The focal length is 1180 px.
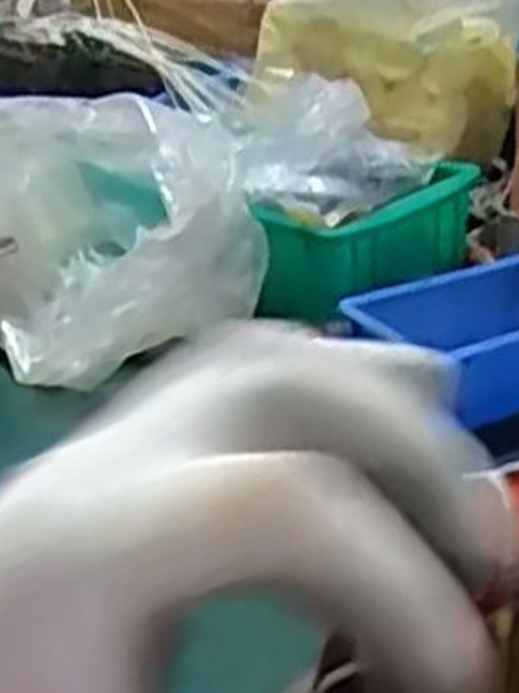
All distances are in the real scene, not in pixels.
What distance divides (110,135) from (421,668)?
1.918ft

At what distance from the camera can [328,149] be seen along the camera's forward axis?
2.451 ft

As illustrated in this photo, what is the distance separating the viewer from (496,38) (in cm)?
89.4

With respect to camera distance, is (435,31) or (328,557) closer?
(328,557)

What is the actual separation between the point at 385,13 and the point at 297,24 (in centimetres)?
12.2

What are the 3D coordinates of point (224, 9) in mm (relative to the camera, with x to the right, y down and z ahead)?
(-33, -326, 1157)

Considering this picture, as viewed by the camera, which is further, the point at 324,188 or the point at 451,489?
the point at 324,188

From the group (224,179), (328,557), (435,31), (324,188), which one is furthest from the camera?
(435,31)

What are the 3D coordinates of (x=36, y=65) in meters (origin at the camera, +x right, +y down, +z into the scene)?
(-0.174, -0.222, 0.956)

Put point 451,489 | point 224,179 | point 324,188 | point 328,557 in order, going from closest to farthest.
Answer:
point 328,557 < point 451,489 < point 224,179 < point 324,188

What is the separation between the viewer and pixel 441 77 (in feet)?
2.938

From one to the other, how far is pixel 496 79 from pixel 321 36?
6.13 inches

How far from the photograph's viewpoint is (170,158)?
2.162ft

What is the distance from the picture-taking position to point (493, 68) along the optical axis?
0.909 m

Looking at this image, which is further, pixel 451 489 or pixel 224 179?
pixel 224 179

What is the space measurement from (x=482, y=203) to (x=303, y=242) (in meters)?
0.218

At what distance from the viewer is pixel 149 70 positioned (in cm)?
97.9

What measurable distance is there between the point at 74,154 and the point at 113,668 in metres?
0.590

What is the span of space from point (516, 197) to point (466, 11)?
16.1cm

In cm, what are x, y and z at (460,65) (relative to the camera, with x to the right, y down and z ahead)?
(15.4, -21.6, 89.7)

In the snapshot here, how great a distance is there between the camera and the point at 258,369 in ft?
0.703

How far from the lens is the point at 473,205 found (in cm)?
88.0

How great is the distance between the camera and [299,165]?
743 mm
